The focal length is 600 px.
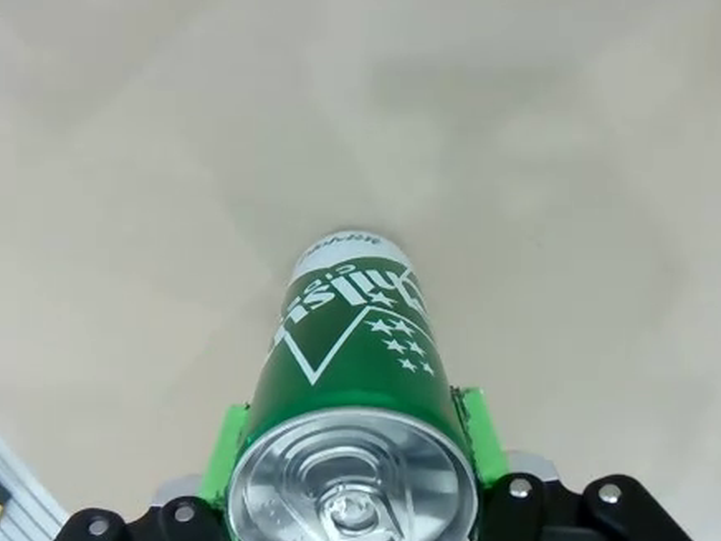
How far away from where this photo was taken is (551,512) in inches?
4.53

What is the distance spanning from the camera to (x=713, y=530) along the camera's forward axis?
0.904ft

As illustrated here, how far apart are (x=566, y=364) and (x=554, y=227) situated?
0.206 feet

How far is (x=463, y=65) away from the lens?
8.51 inches

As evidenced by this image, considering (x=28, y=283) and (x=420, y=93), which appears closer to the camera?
(x=420, y=93)

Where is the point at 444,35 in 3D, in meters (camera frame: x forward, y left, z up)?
(0.214, -0.032, 0.089)

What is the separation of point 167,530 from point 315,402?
0.041 m

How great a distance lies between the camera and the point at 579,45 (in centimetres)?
20.9

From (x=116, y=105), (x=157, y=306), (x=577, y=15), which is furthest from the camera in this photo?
(x=157, y=306)

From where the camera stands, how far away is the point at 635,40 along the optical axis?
0.676 ft

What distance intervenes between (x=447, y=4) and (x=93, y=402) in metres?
0.250

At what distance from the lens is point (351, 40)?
0.712 feet

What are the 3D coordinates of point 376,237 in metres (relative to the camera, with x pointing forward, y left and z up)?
(0.231, -0.006, 0.013)

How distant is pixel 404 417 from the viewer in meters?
0.116

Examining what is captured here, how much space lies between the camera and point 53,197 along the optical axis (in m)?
0.248

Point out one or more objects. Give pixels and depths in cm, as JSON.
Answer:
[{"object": "can", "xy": [353, 356], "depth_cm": 13.4}]

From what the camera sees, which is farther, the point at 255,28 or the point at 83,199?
the point at 83,199

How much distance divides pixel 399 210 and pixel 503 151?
48mm
